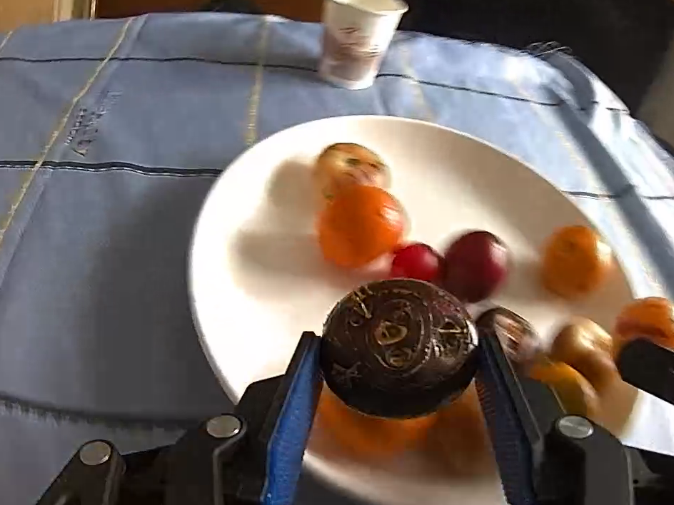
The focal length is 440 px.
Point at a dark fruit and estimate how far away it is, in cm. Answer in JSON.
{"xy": [477, 259], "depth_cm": 22.6}
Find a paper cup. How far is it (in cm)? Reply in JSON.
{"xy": [362, 18], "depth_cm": 33.9}
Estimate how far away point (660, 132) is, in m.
1.46
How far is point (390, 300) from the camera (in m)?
0.12
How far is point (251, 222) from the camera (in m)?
0.23
